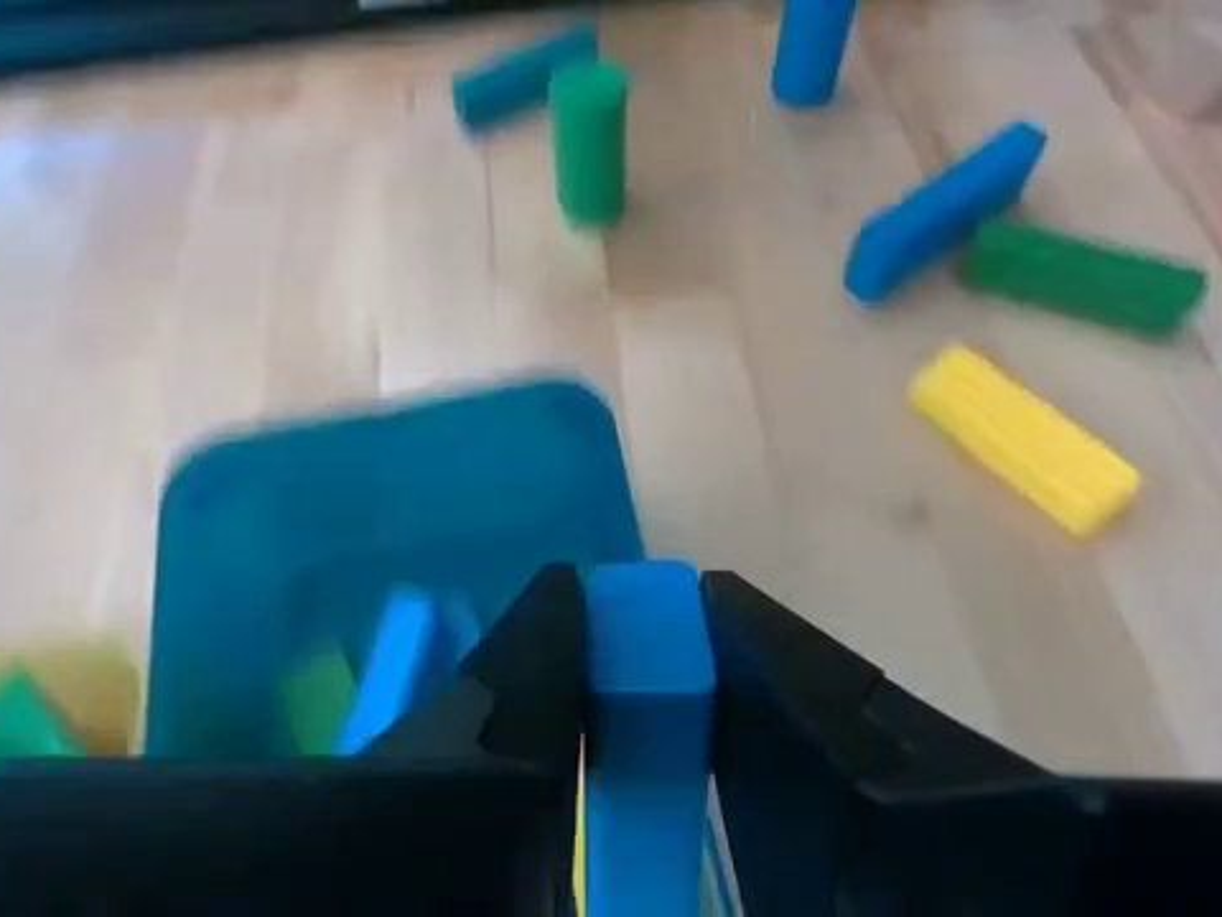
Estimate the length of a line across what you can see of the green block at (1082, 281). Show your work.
Real size ≈ 2.5 cm
Opposite edges: (1073, 314), (1093, 242)
Size in pixels = sqrt((1093 - 1073)^2 + (314 - 242)^2) = 75 px
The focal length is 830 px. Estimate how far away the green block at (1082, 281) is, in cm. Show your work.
Distance = focal length * real size / size in pixels = 830 * 2.5 / 75 = 27.7 cm
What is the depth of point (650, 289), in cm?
33.2
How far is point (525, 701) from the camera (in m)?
0.069
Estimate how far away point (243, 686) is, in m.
0.236
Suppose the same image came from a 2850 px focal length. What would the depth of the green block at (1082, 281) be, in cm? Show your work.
Distance = focal length * real size / size in pixels = 2850 * 2.5 / 75 = 95.0 cm
